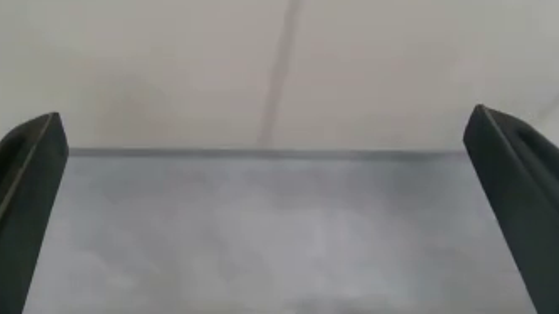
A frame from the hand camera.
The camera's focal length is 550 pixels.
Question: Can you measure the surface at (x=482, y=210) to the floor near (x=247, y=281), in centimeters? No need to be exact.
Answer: Approx. 42 cm.

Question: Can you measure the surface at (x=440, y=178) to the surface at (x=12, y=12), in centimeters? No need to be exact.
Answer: Approx. 72 cm.

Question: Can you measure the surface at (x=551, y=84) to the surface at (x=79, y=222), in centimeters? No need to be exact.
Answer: Approx. 69 cm.

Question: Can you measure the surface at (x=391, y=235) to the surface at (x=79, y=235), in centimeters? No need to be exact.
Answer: Approx. 49 cm.

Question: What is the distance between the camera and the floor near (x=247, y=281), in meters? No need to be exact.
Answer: Approx. 0.82 m.

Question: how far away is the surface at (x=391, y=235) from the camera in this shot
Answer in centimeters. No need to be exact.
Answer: Approx. 90 cm.

